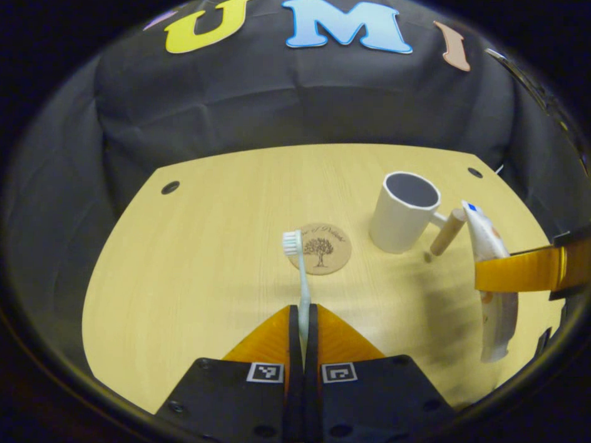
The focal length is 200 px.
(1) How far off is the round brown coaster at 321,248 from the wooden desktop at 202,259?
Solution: 0.188 m
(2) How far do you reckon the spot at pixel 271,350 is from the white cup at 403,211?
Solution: 0.214 m
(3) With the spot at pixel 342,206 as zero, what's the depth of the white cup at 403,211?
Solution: -0.141 m
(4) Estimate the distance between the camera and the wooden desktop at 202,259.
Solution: 0.286 m
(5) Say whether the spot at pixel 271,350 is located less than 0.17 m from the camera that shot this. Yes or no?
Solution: yes
